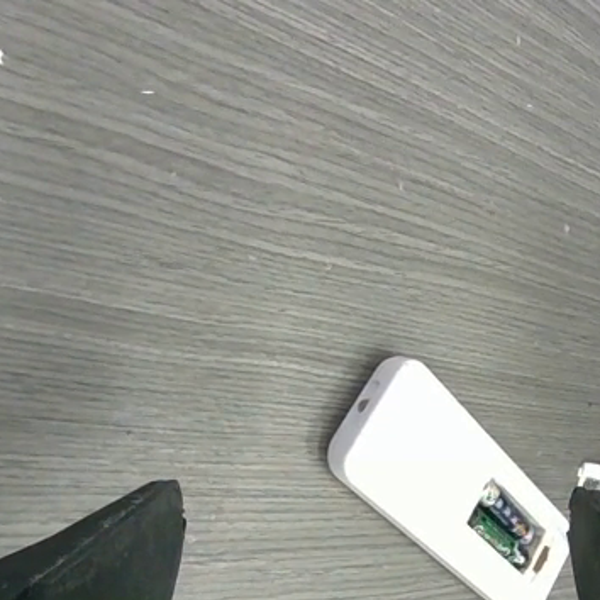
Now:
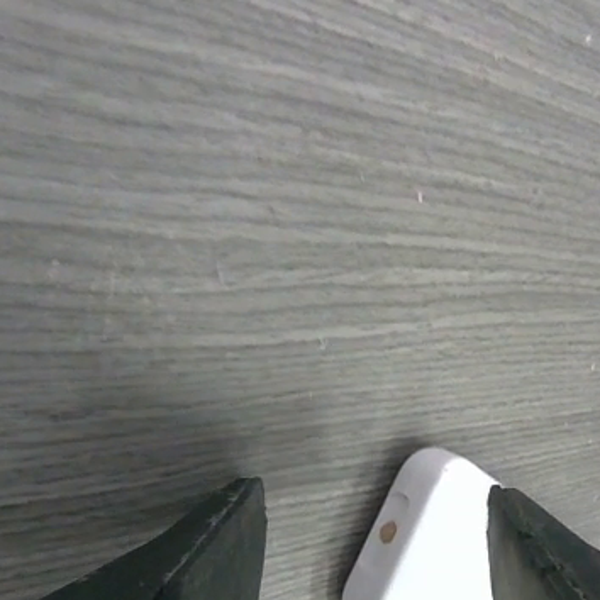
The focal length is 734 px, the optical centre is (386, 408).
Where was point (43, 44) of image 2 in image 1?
[184, 56]
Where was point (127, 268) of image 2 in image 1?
[213, 186]
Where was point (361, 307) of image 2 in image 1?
[356, 249]
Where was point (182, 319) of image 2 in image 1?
[240, 225]
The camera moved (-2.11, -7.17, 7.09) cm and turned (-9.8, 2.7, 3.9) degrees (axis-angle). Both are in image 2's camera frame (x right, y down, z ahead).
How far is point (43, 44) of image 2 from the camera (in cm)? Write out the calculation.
In image 1: (184, 56)
Lens distortion: small
Corrected for the turn = (184, 56) rotated by (9.8, -2.7, -3.9) degrees = (91, -103)
Parallax in y = -103 - 44 = -147 px
Pixels from centre = -103 - 408 = -511 px
Depth = (focal length * move down - pixels from centre * move ahead) / parallax = (734 * (-7.17) - (-511) * 7.09) / (-147) = (-5262.78 - (-3622.99)) / (-147) = -1639.79 / (-147) = 11.2 cm
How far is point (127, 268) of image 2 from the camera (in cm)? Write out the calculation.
In image 1: (213, 186)
Lens distortion: small
Corrected for the turn = (213, 186) rotated by (9.8, -2.7, -3.9) degrees = (142, 51)
Parallax in y = 51 - 268 = -217 px
Pixels from centre = 51 - 408 = -357 px
Depth = (focal length * move down - pixels from centre * move ahead) / parallax = (734 * (-7.17) - (-357) * 7.09) / (-217) = (-5262.78 - (-2531.13)) / (-217) = -2731.65 / (-217) = 12.6 cm
